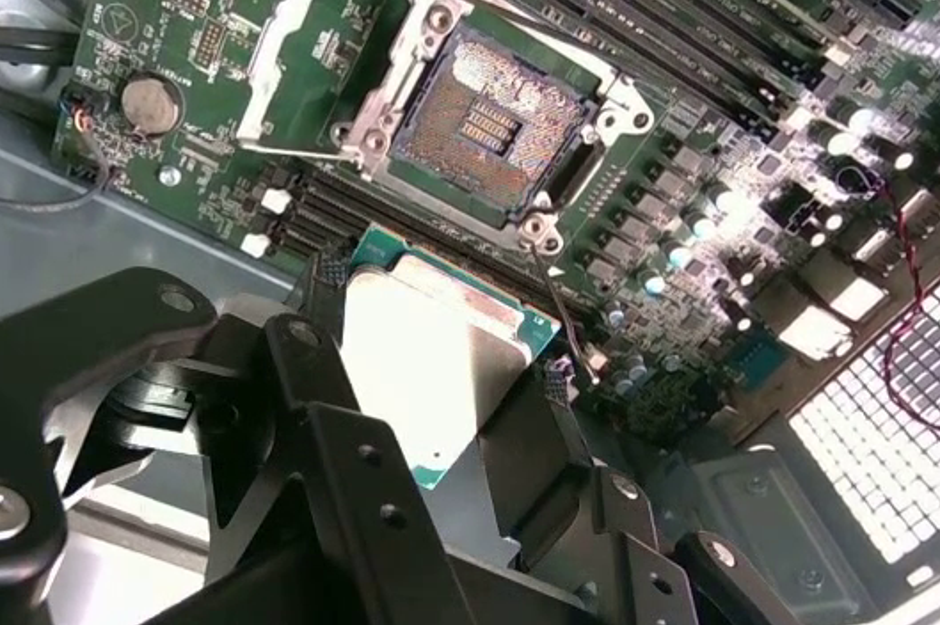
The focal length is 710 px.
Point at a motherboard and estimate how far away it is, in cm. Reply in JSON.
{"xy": [642, 139], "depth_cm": 26.0}
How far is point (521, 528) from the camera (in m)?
0.14
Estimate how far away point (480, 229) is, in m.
0.28
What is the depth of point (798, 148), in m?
0.26
